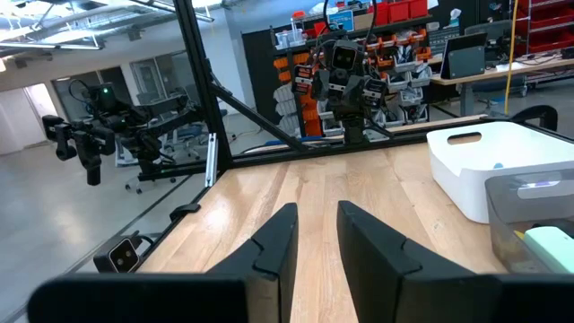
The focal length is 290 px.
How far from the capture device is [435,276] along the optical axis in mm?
55

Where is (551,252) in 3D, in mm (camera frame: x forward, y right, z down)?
(241, 222, 76)

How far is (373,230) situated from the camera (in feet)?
0.258

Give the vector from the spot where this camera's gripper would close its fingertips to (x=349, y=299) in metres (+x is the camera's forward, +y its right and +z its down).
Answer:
(0.195, 0.055, 0.126)

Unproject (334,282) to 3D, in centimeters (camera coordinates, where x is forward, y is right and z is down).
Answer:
(33.2, 5.3, 13.8)

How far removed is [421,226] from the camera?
39.8 centimetres

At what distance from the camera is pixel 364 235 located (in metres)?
0.076

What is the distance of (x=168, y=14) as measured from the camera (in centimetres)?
453.6

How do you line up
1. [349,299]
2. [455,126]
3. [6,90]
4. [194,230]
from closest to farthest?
[349,299] < [194,230] < [455,126] < [6,90]

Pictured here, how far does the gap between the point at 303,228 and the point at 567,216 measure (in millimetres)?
327

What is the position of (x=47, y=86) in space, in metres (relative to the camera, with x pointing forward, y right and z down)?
(4.510, -3.788, -1.200)

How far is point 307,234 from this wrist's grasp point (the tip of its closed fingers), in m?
0.339

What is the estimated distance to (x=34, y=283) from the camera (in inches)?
77.81

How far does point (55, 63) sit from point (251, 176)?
5.391 metres

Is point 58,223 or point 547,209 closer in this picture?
point 547,209

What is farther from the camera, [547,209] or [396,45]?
[396,45]

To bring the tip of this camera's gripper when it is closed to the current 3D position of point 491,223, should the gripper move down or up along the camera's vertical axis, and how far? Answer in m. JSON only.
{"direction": "down", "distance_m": 0.049}

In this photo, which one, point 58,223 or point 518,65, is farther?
point 58,223

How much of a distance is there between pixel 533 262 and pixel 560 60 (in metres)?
2.582

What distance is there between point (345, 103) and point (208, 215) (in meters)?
0.340

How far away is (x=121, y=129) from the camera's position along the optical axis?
30.05 inches

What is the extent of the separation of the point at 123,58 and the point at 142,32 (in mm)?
517

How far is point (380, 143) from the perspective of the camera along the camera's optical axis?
0.727m

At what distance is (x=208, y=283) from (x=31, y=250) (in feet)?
10.981

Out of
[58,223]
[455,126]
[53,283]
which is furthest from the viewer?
[58,223]

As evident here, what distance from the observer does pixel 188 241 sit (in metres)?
0.479

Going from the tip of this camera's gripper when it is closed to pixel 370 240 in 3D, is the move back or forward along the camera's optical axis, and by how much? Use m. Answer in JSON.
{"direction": "back", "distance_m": 0.037}
